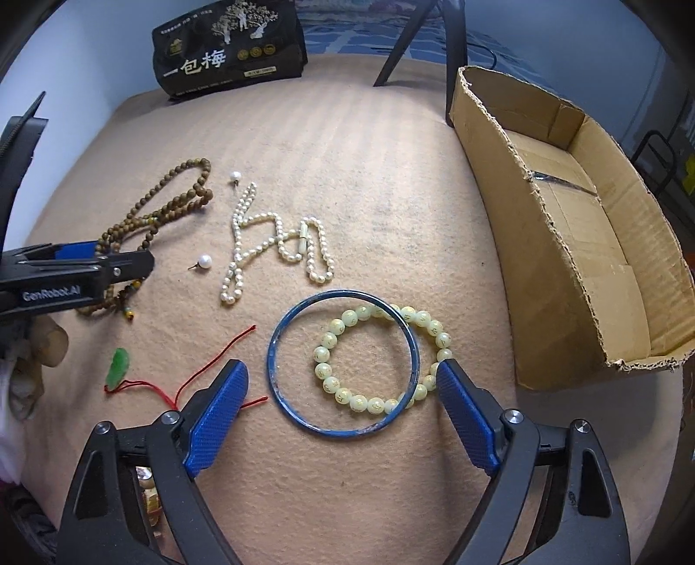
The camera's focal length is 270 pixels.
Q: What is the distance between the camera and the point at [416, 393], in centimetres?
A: The camera is 11.3 cm from the point at [416, 393].
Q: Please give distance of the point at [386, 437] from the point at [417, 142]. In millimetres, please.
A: Looks like 213 mm.
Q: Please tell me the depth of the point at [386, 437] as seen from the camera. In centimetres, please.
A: Approximately 10.7 cm.
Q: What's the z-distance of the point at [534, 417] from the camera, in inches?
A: About 4.0 in.
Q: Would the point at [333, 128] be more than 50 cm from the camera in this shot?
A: no
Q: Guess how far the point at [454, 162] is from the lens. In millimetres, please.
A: Roughly 181 mm from the viewpoint.
